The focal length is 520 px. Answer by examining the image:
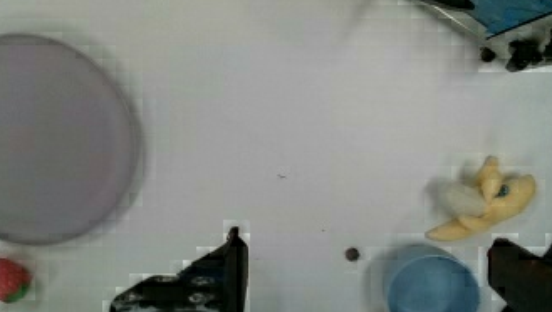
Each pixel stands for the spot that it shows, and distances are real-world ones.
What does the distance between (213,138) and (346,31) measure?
6.80 inches

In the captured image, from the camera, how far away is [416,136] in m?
0.55

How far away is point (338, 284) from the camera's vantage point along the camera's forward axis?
1.734 ft

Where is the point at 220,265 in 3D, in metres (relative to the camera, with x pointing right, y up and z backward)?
(-0.014, -0.028, -0.134)

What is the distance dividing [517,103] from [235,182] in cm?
30.5

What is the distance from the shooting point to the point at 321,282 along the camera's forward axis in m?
0.53

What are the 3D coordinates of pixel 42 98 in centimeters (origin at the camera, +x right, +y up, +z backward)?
(-23.0, 5.7, -51.6)

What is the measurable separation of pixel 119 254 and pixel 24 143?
145mm

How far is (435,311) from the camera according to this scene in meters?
0.53

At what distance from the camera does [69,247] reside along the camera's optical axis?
1.711ft

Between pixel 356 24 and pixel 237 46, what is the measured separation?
123 millimetres

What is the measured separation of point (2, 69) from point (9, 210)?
13.8 centimetres

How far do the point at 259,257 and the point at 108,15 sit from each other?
28.4 cm

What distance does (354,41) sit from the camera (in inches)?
21.08

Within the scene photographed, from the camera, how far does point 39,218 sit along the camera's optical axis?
517 millimetres

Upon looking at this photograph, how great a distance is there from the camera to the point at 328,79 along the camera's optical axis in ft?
1.76

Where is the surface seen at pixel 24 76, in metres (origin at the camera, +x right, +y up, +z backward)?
(-0.247, 0.078, -0.512)

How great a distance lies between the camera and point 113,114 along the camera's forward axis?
0.51 meters
